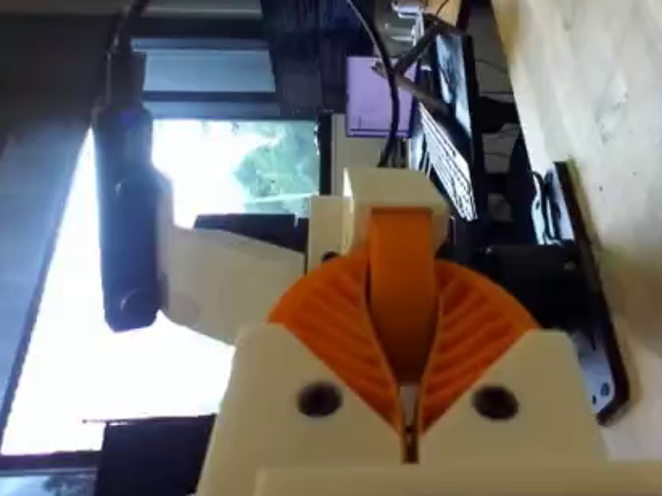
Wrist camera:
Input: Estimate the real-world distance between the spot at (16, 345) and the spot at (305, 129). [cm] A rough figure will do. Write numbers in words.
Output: one hundred eighty-two centimetres
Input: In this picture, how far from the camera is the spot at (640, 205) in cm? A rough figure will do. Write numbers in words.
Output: thirty-five centimetres
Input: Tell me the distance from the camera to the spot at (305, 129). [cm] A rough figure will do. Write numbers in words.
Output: three hundred forty-six centimetres
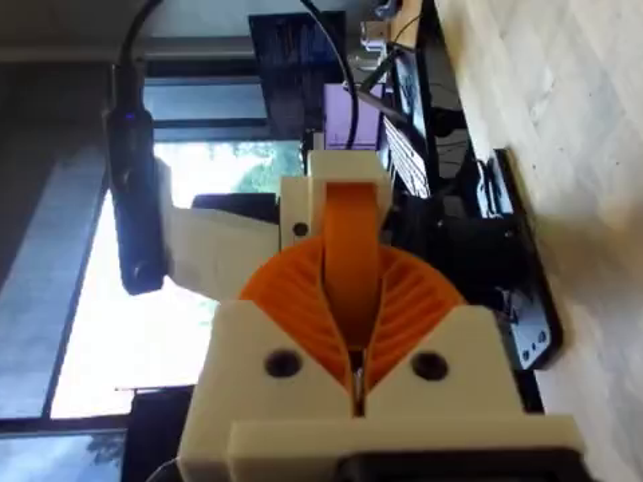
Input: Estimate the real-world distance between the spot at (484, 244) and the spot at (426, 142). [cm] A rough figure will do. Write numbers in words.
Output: forty-two centimetres
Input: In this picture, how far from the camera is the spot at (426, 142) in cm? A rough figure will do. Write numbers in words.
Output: eighty centimetres
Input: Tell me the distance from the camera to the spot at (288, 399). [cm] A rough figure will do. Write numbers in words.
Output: eleven centimetres
